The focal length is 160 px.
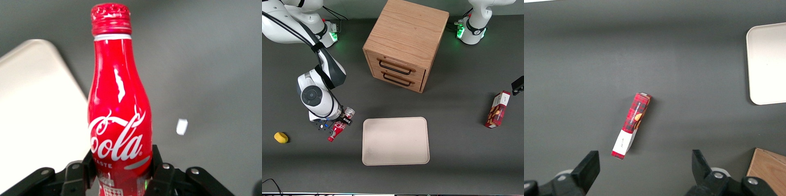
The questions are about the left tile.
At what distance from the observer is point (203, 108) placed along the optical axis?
12.64 inches

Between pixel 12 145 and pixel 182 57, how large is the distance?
396mm

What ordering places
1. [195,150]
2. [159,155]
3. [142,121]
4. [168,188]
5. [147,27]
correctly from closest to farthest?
[168,188], [142,121], [159,155], [147,27], [195,150]

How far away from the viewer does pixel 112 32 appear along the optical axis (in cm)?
9.7

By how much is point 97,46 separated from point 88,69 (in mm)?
227

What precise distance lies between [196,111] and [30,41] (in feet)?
1.19

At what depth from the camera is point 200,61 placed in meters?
0.31

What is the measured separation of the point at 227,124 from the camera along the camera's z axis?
1.062 feet

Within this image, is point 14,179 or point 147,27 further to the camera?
point 14,179

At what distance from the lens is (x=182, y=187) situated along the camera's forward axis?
95 mm

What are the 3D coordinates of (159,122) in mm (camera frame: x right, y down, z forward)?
(54, 50, 324)

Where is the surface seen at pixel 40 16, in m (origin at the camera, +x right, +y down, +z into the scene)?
(-0.181, -0.161, 0.307)

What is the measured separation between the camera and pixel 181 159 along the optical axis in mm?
330

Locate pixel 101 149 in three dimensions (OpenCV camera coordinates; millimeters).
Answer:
(-21, 35, 107)

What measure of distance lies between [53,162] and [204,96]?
344mm

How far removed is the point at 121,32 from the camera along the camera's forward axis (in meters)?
0.10

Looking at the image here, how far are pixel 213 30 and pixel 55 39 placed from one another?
313mm

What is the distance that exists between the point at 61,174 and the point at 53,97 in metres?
0.25

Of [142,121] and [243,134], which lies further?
[243,134]

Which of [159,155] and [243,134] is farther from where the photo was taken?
[243,134]

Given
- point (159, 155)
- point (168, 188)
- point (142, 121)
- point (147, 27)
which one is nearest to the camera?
point (168, 188)

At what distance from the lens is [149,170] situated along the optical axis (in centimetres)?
12.5

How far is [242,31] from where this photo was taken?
0.31 m
